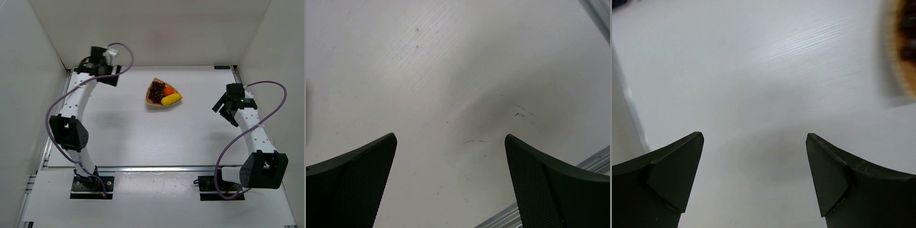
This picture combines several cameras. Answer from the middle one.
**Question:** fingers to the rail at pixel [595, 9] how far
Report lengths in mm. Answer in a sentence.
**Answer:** Distance from the claw tips to the rail at pixel [595, 9] is estimated at 243 millimeters.

